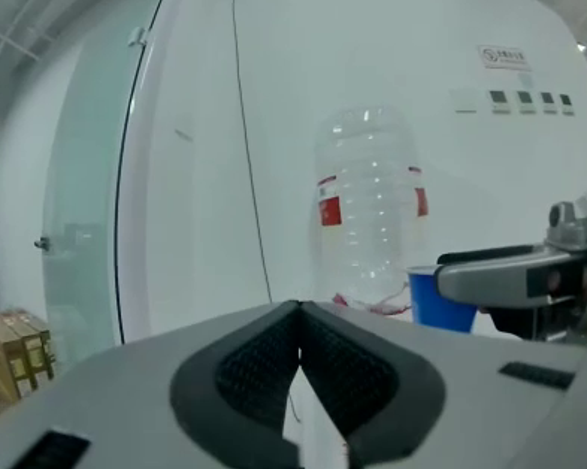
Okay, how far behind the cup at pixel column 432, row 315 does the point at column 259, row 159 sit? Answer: ~21.1 in
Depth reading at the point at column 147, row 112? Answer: ~21.1 in
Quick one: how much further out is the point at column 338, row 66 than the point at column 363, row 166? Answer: ~9.7 in
